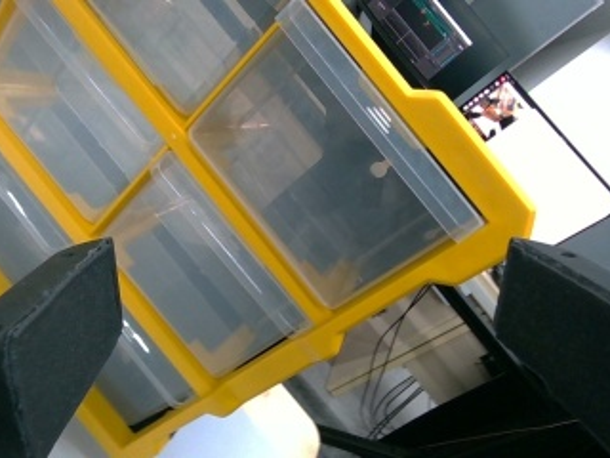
length estimate for the organizer @ (212,291): 11 centimetres.
